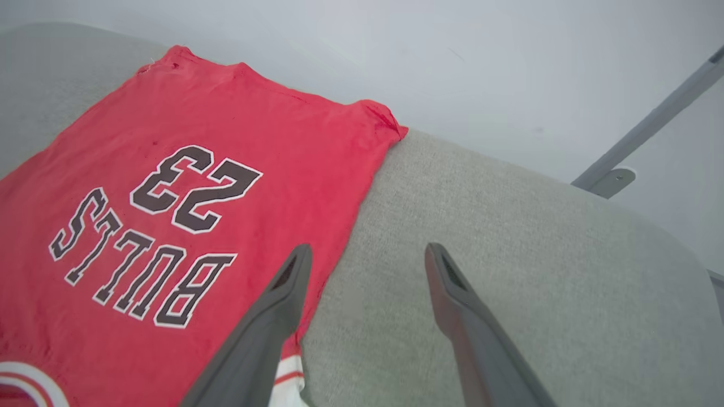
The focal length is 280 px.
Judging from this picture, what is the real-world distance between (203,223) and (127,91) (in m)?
0.240

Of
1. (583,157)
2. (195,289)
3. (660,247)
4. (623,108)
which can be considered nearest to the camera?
(195,289)

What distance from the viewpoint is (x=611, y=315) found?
24.8 centimetres

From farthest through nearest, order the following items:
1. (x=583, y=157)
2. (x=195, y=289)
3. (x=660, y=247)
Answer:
1. (x=583, y=157)
2. (x=660, y=247)
3. (x=195, y=289)

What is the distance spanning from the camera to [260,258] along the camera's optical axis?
0.242 meters

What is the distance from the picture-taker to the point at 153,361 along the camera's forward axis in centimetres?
20.5

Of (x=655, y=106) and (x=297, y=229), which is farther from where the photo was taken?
(x=655, y=106)

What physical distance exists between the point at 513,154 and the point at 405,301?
387 mm

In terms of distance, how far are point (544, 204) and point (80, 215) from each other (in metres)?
0.462

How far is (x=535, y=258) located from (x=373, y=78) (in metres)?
0.365

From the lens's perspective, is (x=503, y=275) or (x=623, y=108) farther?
(x=623, y=108)

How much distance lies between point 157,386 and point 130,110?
0.304 metres

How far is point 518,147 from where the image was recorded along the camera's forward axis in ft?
1.568

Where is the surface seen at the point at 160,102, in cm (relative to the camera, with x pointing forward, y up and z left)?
(33.9, 12.3, 24.4)

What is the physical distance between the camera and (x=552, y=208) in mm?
299

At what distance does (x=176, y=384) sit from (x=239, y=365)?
19.8 cm

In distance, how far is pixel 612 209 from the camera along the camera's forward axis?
1.016 feet

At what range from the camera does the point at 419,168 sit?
1.019ft

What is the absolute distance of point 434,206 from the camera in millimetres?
284

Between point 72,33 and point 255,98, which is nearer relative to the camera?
point 255,98

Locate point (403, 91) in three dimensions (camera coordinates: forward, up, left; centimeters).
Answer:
(47.4, 18.7, -7.3)

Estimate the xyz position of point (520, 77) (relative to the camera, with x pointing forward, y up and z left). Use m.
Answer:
(0.383, 0.173, -0.222)

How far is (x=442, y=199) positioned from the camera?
290mm
